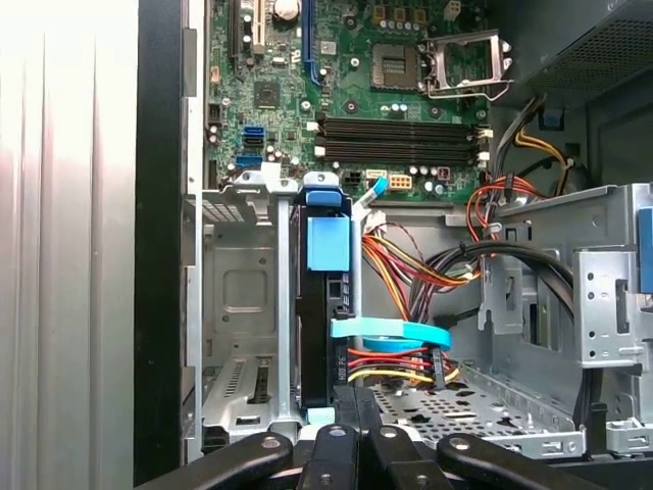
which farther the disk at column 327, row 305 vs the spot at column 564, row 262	the spot at column 564, row 262
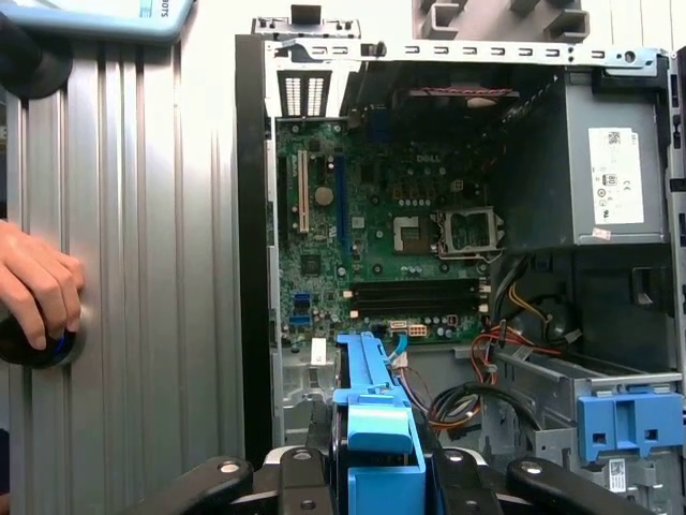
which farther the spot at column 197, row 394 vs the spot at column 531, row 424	the spot at column 197, row 394
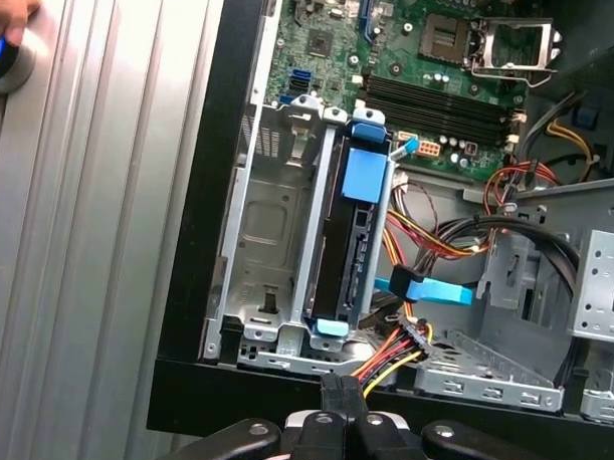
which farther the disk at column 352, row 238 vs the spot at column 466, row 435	the disk at column 352, row 238
